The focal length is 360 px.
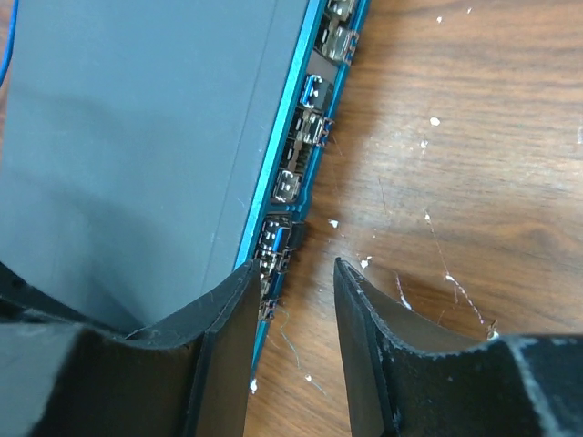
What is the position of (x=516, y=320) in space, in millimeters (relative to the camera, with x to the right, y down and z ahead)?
(86, 38, 141)

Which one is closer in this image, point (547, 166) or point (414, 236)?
point (547, 166)

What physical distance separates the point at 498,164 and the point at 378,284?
74 mm

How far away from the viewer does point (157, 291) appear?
196 millimetres

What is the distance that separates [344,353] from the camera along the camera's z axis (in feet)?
0.370

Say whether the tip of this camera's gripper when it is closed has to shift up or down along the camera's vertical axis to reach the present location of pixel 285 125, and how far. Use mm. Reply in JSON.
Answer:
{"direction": "up", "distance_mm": 59}

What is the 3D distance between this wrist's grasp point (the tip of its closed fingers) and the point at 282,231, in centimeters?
2.0

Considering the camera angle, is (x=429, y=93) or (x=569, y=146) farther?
(x=429, y=93)

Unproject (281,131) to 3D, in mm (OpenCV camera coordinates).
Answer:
(-7, -39, 150)

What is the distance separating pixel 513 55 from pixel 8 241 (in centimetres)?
38.3

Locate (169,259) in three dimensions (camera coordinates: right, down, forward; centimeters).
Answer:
(-6.9, 1.9, 19.0)

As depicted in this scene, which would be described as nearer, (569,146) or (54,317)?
(569,146)

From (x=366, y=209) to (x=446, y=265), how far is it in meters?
0.044

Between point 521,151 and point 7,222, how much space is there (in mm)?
378

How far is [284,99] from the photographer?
148mm

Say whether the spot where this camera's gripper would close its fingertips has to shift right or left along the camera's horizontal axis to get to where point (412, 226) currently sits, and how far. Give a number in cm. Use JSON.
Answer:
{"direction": "right", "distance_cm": 5.3}

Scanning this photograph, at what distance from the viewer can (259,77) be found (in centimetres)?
15.4

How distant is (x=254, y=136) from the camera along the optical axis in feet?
0.513

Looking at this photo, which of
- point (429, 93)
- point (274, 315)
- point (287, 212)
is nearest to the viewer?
point (429, 93)

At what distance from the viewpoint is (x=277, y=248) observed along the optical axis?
16.4 centimetres

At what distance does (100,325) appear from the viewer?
22.0cm

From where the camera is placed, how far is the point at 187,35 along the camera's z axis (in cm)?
17.8

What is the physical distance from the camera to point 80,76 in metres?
0.233

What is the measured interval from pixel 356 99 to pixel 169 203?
109 mm

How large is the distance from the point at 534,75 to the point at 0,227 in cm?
40.1

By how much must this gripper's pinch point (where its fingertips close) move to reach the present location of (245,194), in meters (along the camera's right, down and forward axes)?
(-0.022, -0.031, 0.011)

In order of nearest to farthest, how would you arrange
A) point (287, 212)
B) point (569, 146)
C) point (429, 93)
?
1. point (569, 146)
2. point (429, 93)
3. point (287, 212)
